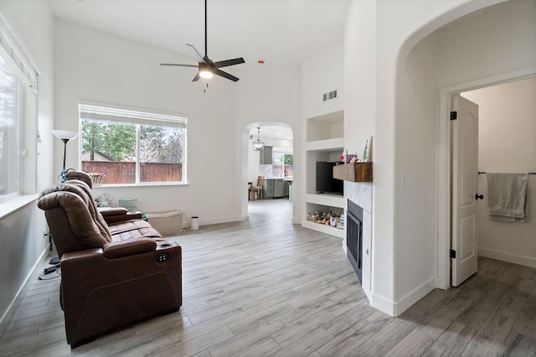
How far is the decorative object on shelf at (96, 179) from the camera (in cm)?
414.1
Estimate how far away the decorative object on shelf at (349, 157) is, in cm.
291.4
